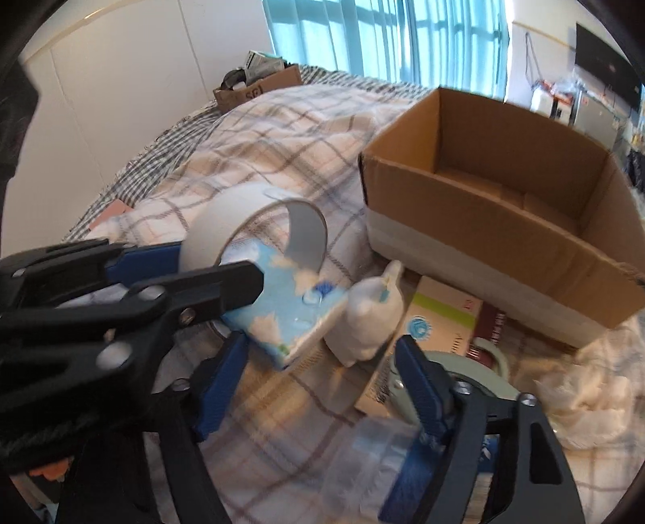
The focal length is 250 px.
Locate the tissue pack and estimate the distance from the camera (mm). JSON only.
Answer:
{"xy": [282, 319], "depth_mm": 105}

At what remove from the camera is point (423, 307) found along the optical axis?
0.158 m

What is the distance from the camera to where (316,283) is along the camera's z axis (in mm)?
120

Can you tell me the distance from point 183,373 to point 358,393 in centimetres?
10.5

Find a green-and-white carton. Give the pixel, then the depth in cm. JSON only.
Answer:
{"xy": [435, 327], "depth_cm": 14.8}

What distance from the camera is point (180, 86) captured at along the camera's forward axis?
1.607 feet

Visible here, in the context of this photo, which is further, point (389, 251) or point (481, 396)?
point (389, 251)

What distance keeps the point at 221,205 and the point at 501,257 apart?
0.148 metres

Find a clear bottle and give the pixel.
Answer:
(371, 456)

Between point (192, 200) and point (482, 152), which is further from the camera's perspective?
point (482, 152)

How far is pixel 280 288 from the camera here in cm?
11.6

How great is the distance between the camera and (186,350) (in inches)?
4.52

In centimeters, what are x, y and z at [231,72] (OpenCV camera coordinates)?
(-23.4, -51.2, 45.8)

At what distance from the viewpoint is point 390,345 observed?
148 millimetres

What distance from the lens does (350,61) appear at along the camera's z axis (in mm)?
1076

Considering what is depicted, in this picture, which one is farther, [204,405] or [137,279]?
[137,279]

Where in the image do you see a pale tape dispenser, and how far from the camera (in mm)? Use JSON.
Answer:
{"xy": [484, 375], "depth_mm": 114}

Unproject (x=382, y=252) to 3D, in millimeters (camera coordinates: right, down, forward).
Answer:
(48, -15, 194)

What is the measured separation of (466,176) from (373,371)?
25.1cm

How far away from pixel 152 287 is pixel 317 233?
0.097 meters

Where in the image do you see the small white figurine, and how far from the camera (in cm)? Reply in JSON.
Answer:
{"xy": [367, 323], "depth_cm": 13.1}

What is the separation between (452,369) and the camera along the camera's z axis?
12.2 cm
